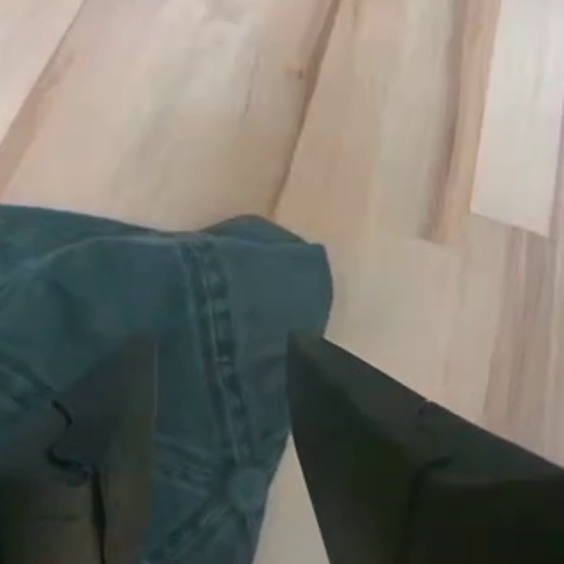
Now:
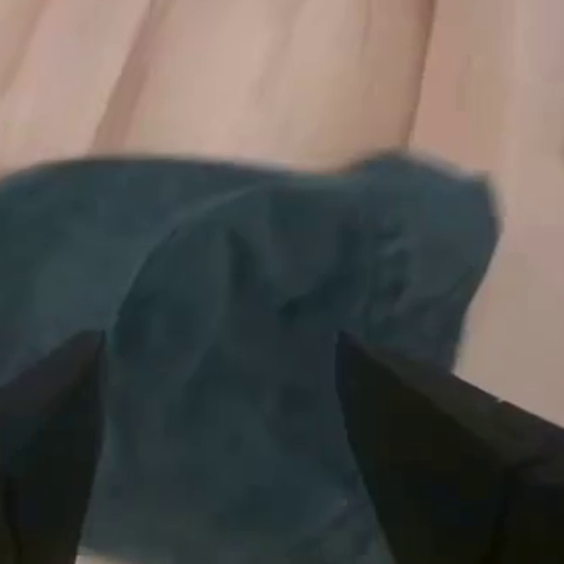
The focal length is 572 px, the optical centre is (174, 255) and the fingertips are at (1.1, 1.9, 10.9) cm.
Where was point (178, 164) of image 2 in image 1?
[46, 216]
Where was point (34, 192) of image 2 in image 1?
out of view
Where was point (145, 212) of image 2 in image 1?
out of view
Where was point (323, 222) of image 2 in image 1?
[152, 278]
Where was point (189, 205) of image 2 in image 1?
[39, 254]
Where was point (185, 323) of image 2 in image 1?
[9, 368]
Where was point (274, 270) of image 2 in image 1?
[103, 322]
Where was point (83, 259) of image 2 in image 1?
out of view
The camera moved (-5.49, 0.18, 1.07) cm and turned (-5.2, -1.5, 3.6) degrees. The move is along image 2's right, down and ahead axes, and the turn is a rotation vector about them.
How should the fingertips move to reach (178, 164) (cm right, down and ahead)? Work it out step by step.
In image 1: (46, 216)
Lens distortion: small
Corrected for the turn = (46, 216) rotated by (5.2, 1.5, -3.6) degrees = (57, 171)
Disparity in x = 57 - 178 = -121 px
Pixels from centre = 57 - 174 = -117 px
Depth = (focal length * move right - pixels from centre * move ahead) / disparity = (572 * (-5.49) - (-117) * 1.07) / (-121) = (-3140.28 - (-125.19)) / (-121) = -3015.09 / (-121) = 24.9 cm
Right of the camera = (x - centre x) * depth / focal length = (178 - 174) * 24.9 / 572 = 0.2 cm
Down from the camera = (y - centre y) * depth / focal length = (164 - 255) * 24.9 / 572 = -4.0 cm
Offset = (right, down, depth) - fingertips = (0.2, -4.0, 24.9) - (1.1, 1.9, 10.9) = (-0.9, -5.9, 14.0) cm
Between the fingers? no
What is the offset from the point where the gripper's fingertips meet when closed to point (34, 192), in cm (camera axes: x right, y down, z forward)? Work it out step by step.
In image 1: out of view, so can't triangulate
Depth ~ 22.6 cm
Right of the camera = (x - centre x) * depth / focal length = (34 - 174) * 22.6 / 572 = -5.5 cm
Down from the camera = (y - centre y) * depth / focal length = (192 - 255) * 22.6 / 572 = -2.5 cm
Offset = (right, down, depth) - fingertips = (-5.5, -2.5, 22.6) - (1.1, 1.9, 10.9) = (-6.6, -4.4, 11.7) cm
Between the fingers? no
